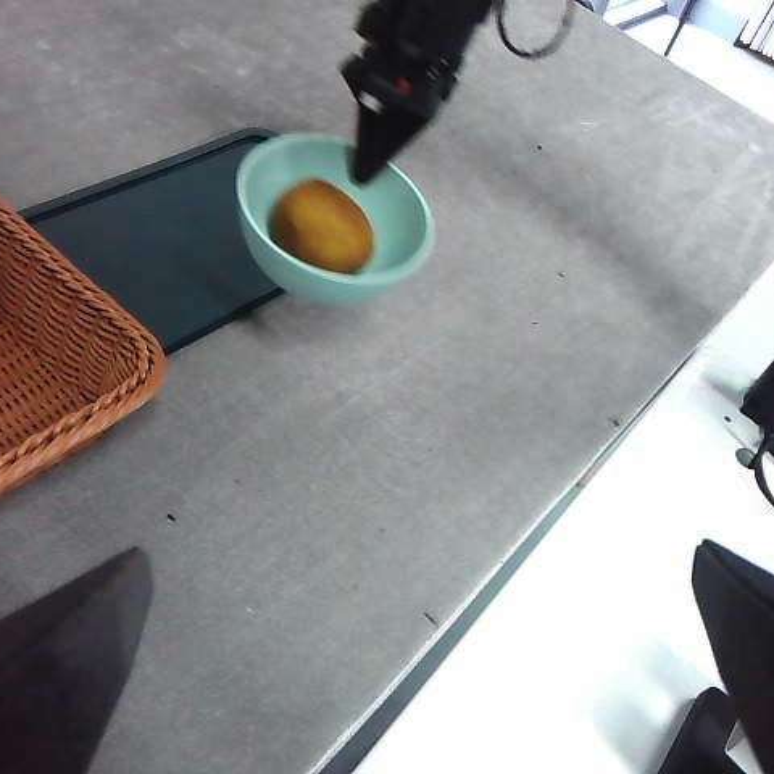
How far does the arm still need to advance before the fingertips are even with the wicker basket at x=16, y=374? Reply in plain English.
Answer: Close to 310 mm.
alignment move for the bowl at x=289, y=160? Reply in plain English.
Answer: Jog 96 mm to the left and 41 mm up.
What is the forward (approach-axis) distance from the jaw tips to the bowl at x=289, y=160? Reply in plain English.
Answer: Still 433 mm.
In which direction and by how much should the end effector translate sideways to align with the wicker basket at x=16, y=374? Reply in plain English.
Answer: Estimate: 245 mm to the left.
